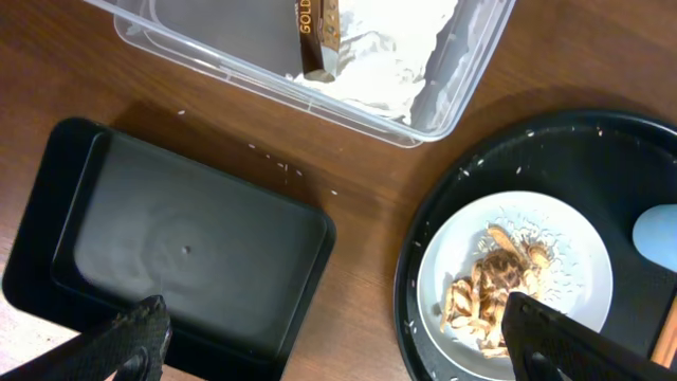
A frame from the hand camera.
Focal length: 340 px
Prompt: Let me know the depth of pixel column 80, row 219. Use centimetres.
Response: Looks like 34.7 cm.

Prompt: distance camera pixel column 249, row 321
Use centimetres.
Response: About 35.2 cm.

Prompt: Of pixel column 450, row 218 and pixel column 567, row 354, which is a longer way from the camera?
Response: Farther: pixel column 450, row 218

